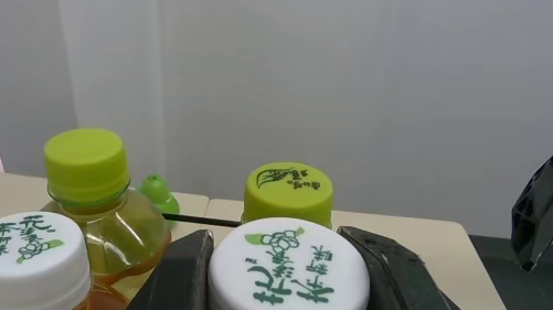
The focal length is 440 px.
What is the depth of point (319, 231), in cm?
9.1
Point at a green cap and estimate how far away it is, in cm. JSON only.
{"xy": [279, 189], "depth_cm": 13.0}
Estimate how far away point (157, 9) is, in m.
1.03
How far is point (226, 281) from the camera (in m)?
0.08
